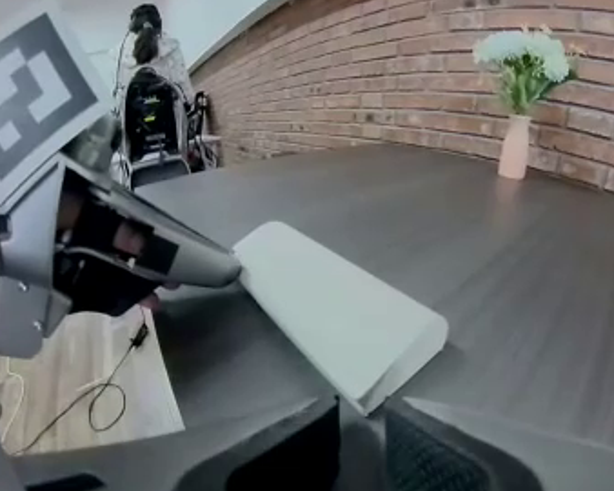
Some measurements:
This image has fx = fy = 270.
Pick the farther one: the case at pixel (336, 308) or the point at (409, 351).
the case at pixel (336, 308)
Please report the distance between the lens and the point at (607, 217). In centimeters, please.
27.2 cm
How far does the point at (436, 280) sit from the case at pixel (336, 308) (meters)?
0.100 m
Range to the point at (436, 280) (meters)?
0.192 m
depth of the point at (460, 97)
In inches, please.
25.6 in
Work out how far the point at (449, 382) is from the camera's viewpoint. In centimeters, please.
11.6 cm
